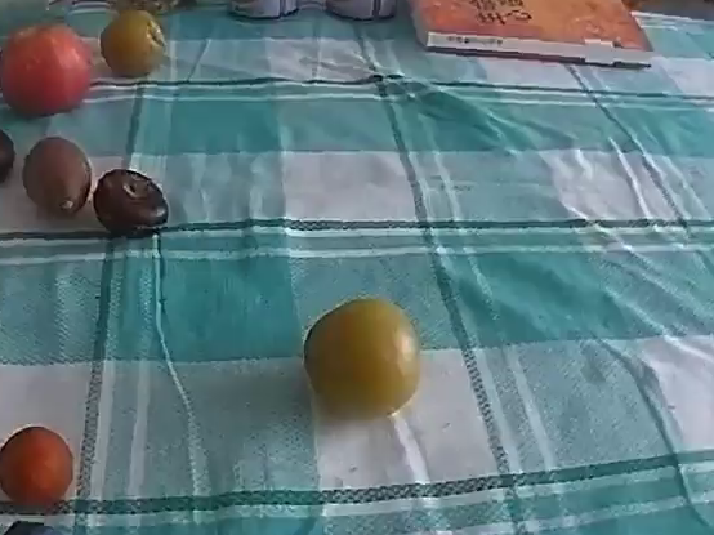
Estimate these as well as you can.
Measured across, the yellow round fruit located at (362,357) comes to 0.048m.
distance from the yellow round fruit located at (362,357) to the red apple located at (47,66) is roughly 0.319m
